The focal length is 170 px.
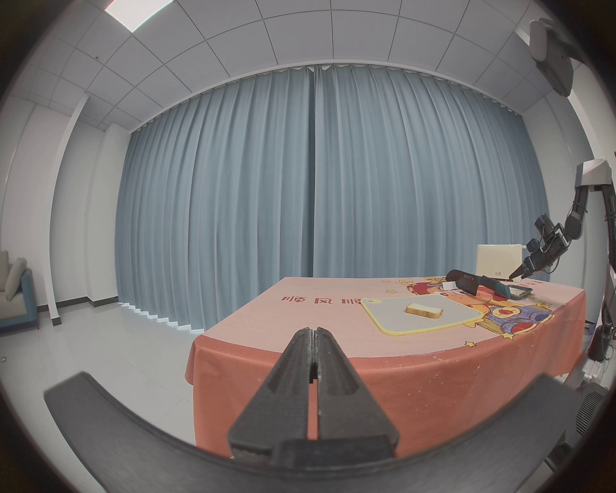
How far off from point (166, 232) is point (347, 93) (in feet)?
7.55

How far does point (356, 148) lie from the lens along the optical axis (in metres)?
1.24

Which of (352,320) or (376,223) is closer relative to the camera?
(352,320)

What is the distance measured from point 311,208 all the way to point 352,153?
0.58m

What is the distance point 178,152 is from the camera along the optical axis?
1439 millimetres

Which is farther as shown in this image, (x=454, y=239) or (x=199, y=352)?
(x=454, y=239)

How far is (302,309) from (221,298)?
127.2 cm

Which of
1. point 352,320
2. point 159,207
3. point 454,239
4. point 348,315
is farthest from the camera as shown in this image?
point 159,207

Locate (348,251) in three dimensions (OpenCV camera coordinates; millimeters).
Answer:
(310, 49, 1236)

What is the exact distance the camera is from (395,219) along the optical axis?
1.19m

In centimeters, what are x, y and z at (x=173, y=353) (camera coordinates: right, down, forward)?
(-105.7, 85.3, 95.2)

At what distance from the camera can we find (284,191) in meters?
1.28

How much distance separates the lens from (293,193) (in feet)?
4.16

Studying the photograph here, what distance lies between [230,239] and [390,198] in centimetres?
135.2

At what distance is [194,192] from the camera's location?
4.601 feet

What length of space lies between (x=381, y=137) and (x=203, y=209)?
5.608ft

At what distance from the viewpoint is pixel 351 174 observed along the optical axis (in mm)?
1256

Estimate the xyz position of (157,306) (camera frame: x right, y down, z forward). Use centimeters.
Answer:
(-172.1, 70.5, 145.6)

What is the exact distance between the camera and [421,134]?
1.17 meters

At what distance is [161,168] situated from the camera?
1.46 meters

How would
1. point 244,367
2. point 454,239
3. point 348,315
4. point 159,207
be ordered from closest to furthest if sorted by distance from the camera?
point 244,367 → point 348,315 → point 454,239 → point 159,207

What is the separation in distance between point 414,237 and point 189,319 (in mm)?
2180

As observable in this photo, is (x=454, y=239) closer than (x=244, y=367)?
No
